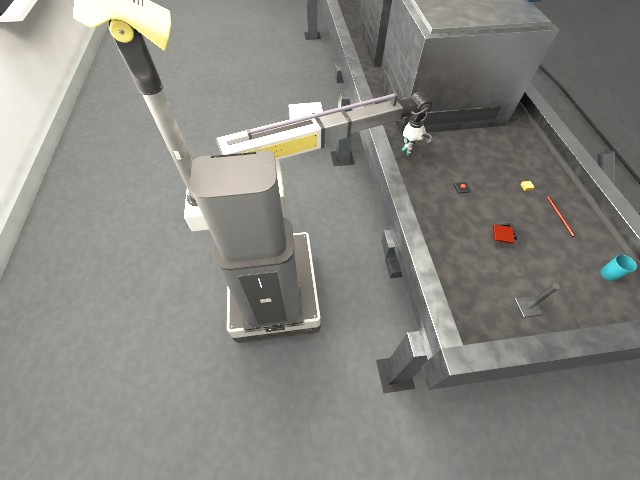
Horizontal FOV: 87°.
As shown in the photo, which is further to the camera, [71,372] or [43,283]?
[43,283]

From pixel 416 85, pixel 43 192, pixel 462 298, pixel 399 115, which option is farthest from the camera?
pixel 43 192

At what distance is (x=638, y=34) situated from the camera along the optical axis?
392.4 cm

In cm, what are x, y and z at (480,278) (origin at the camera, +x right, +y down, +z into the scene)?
(57.9, 13.9, 122.4)

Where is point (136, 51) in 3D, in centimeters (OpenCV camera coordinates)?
(-41.8, -43.0, 77.3)

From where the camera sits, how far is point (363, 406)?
1772 millimetres

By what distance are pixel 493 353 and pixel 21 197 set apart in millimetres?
3047

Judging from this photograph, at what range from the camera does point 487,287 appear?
1.205 m

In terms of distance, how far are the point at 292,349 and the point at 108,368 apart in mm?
1014

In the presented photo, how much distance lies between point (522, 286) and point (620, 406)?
1246mm

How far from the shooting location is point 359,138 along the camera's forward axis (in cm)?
291.6

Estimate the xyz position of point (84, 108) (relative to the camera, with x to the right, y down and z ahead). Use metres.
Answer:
(-2.168, -1.211, 3.123)

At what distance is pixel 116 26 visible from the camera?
2.335 feet

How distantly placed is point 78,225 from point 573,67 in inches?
189.26

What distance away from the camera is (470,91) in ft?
4.908

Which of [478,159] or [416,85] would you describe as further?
[478,159]

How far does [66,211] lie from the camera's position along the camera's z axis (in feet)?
8.092

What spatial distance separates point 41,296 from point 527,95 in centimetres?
300.2

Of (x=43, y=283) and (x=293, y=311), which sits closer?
(x=293, y=311)

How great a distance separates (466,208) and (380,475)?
130.4 centimetres

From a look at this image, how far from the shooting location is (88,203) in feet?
8.229

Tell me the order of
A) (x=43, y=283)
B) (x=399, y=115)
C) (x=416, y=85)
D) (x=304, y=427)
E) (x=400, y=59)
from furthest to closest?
(x=43, y=283) > (x=304, y=427) > (x=400, y=59) > (x=416, y=85) > (x=399, y=115)

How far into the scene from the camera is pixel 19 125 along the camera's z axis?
2.552 meters
